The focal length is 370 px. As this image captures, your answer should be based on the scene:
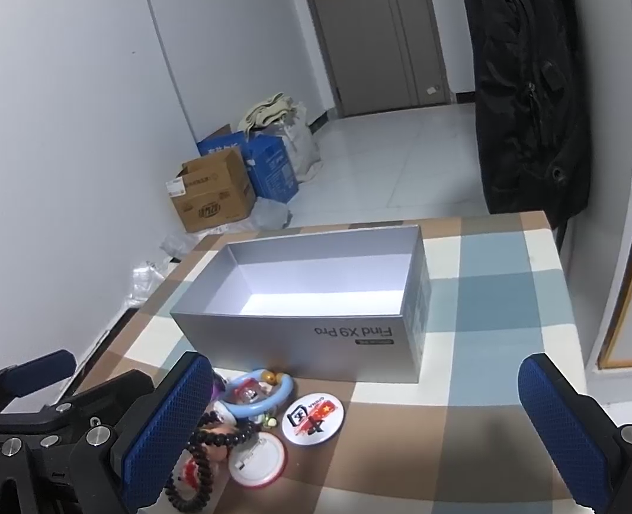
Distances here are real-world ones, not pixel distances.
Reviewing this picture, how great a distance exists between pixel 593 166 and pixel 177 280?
1.892ft

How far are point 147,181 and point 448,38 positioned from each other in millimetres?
2000

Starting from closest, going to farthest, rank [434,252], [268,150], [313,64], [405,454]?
[405,454] < [434,252] < [268,150] < [313,64]

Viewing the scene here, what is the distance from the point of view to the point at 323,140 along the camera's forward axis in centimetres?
222.6

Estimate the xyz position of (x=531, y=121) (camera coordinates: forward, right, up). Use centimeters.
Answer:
(38.6, 27.1, 17.5)

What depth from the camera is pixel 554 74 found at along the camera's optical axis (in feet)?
1.10

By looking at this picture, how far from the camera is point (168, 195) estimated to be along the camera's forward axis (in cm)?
131.4

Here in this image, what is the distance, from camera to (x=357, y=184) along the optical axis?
1.54m

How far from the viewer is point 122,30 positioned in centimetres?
101.1

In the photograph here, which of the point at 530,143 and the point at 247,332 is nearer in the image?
the point at 247,332

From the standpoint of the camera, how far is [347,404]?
0.23 meters

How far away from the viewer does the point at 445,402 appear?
7.91 inches

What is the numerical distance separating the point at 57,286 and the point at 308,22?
7.419 ft

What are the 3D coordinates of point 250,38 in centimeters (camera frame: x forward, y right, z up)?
(173.0, -40.0, 118.2)

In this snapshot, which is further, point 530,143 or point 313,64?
point 313,64

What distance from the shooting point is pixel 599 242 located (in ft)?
1.28

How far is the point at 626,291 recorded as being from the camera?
0.34 meters

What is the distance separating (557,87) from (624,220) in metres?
0.19

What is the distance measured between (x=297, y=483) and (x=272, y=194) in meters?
1.36

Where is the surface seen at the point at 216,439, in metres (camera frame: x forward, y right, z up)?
(0.201, -0.065, -0.112)

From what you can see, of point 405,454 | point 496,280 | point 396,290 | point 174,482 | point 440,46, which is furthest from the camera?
point 440,46

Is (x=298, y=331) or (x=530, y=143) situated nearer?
(x=298, y=331)

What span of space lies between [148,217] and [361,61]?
186.3 centimetres
